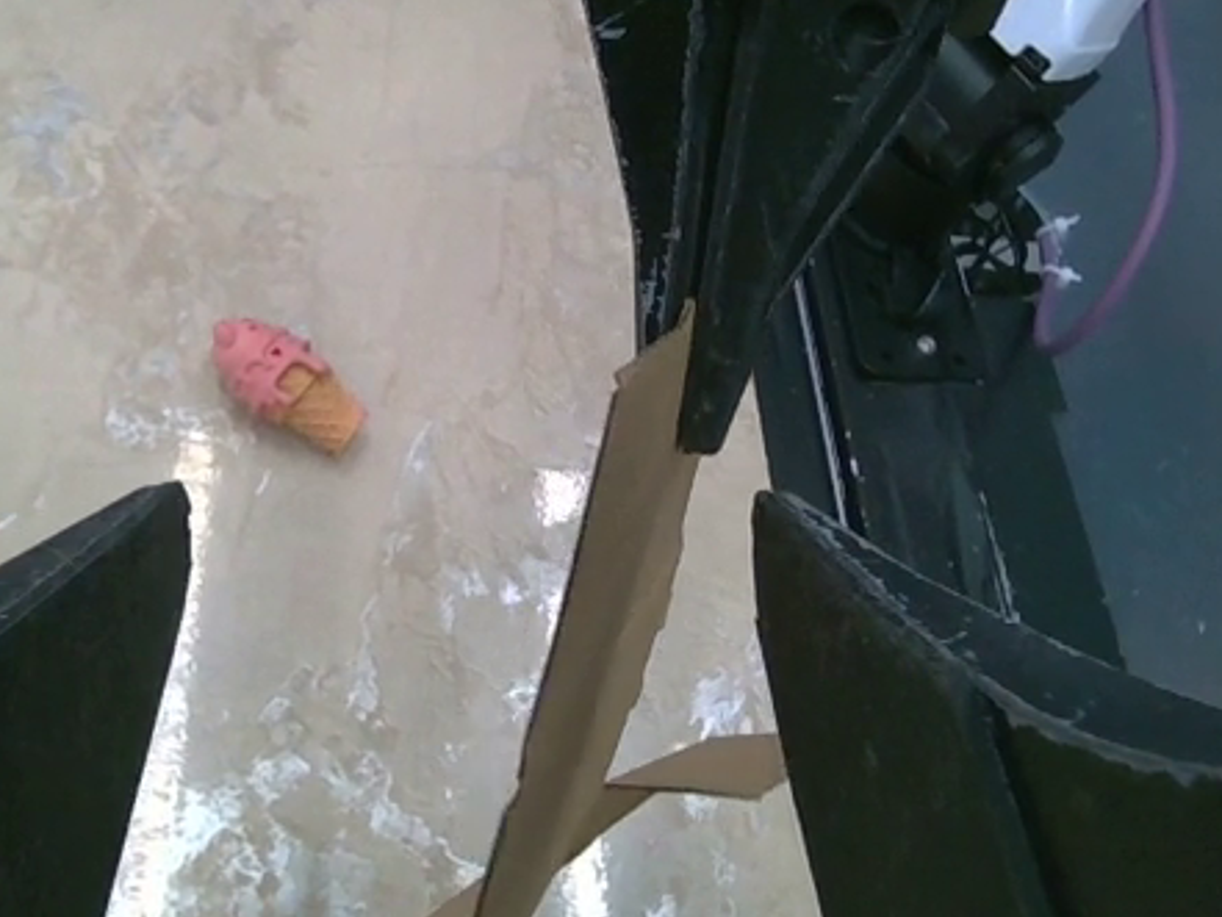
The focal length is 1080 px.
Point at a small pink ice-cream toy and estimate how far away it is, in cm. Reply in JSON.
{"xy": [270, 367], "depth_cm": 43.5}
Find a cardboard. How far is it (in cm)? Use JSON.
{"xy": [591, 685], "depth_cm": 17.0}
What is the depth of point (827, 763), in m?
0.11
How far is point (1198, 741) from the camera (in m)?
0.07
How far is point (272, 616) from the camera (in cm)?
42.1
